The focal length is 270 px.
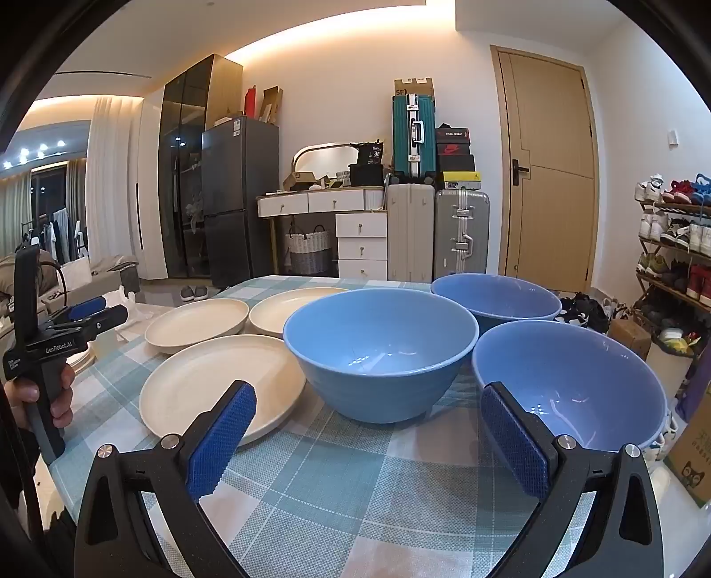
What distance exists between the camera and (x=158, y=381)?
0.857 ft

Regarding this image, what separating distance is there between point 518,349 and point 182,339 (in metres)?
0.514

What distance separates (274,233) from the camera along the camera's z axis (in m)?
2.438

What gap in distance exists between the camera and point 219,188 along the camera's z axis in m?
2.144

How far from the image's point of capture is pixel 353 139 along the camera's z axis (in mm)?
2267

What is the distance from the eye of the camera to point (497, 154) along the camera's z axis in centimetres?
200.1

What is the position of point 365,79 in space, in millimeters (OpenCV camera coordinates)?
(-31, -2291, 2027)

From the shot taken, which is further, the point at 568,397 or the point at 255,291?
the point at 255,291

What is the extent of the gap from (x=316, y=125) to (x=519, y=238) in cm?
229.0

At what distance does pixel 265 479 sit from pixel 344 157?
8.383 ft

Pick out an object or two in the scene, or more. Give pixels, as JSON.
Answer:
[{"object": "cardboard box", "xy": [691, 449]}]

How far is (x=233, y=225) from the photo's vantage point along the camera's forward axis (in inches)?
87.66

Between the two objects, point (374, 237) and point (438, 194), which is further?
point (374, 237)

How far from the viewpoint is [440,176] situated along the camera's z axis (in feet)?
6.014

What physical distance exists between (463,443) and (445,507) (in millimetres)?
74

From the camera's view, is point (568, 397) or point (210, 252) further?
point (210, 252)

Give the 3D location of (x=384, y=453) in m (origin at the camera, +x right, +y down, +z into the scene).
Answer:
(0.014, 0.133, 0.221)

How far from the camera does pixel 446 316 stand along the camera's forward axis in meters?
0.292
